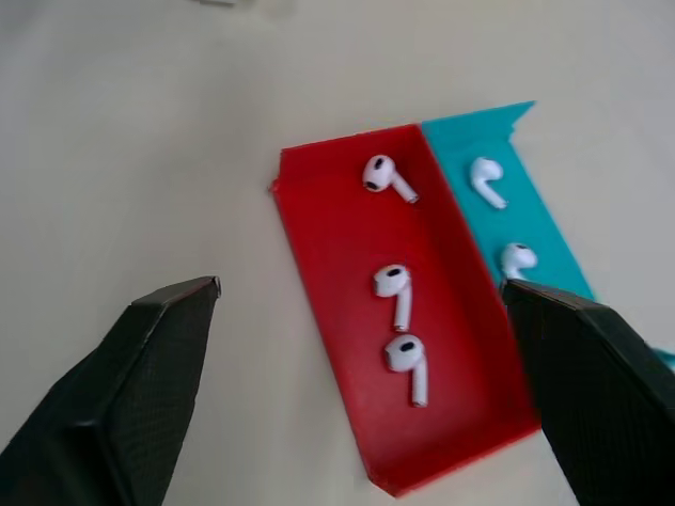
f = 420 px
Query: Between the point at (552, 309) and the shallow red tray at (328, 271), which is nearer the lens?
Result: The point at (552, 309)
